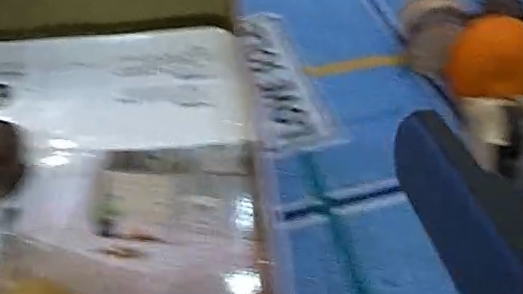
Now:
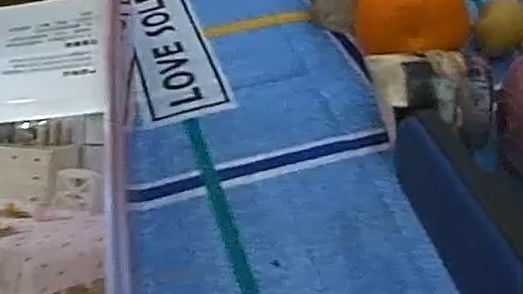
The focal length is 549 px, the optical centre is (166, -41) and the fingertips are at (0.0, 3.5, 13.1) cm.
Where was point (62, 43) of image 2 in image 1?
[173, 75]
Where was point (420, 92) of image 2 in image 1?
[516, 133]
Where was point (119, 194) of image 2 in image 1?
[270, 220]
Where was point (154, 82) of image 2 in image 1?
[261, 115]
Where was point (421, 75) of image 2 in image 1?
[515, 117]
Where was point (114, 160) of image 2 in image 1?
[269, 188]
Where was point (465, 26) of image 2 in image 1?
out of view
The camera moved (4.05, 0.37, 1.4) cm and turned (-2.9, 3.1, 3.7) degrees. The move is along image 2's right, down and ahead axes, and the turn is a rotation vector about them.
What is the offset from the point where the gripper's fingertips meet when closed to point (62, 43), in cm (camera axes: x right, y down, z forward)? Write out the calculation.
In image 1: (173, 75)
Lens distortion: small
With the camera's turn undone = (173, 75) rotated by (2.9, -3.1, -3.7) degrees = (150, 47)
Parallax in x = 150 - 62 = 88 px
Pixels from centre = 150 - 166 = -16 px
Depth = (focal length · move right - pixels from centre · move ahead) / parallax = (549 · 4.05 - (-16) · 1.4) / 88 = (2223.45 - (-22.4)) / 88 = 2245.85 / 88 = 25.5 cm
Right of the camera = (x - centre x) · depth / focal length = (62 - 166) · 25.5 / 549 = -4.8 cm
Down from the camera = (y - centre y) · depth / focal length = (43 - (-41)) · 25.5 / 549 = 3.9 cm
From the fingertips = (right, down, depth) - fingertips = (-4.8, 3.9, 25.5) - (0.0, 3.5, 13.1) = (-4.8, 0.4, 12.4) cm
Between the fingers? no
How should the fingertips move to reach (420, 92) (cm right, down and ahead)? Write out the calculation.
In image 1: (516, 133)
Lens distortion: too large to triangulate
Depth by eye ≈ 15.9 cm
Right of the camera ≈ 8.2 cm
Down from the camera ≈ 4.3 cm
From the fingertips = (right, down, depth) - fingertips = (8.2, 4.3, 15.9) - (0.0, 3.5, 13.1) = (8.2, 0.8, 2.8) cm
Between the fingers? no
